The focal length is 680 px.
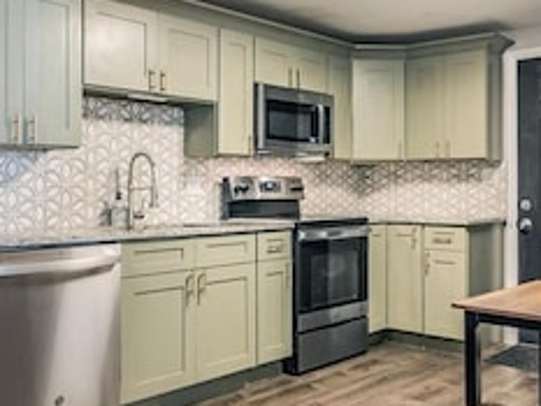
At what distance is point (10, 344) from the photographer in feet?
9.16

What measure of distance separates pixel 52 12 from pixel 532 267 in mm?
3690

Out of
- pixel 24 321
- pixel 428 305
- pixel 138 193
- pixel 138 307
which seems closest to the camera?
pixel 24 321

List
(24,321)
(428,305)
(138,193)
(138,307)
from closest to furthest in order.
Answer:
(24,321), (138,307), (138,193), (428,305)

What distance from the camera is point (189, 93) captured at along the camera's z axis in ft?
13.1

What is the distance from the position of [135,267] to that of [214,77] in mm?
1382

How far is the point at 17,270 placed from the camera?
9.12 ft

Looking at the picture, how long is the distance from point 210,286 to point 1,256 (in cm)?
124

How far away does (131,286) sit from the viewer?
331 centimetres

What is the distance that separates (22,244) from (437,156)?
3.29 metres

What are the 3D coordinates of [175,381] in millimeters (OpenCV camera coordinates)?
(-497, 925, 3497)

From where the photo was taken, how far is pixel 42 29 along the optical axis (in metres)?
3.27

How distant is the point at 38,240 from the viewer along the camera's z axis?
294cm

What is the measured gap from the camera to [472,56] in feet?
16.3

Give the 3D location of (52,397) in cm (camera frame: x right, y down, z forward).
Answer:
(-95, 85, 293)

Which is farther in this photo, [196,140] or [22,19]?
[196,140]

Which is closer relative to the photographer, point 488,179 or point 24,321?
point 24,321

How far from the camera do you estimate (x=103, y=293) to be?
3104 millimetres

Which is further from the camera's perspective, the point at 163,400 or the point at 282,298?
the point at 282,298

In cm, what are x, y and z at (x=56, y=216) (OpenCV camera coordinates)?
(-116, 8, 364)

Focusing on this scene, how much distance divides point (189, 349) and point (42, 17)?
71.8 inches

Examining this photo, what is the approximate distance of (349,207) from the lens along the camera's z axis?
567 cm

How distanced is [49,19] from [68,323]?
1.47 meters
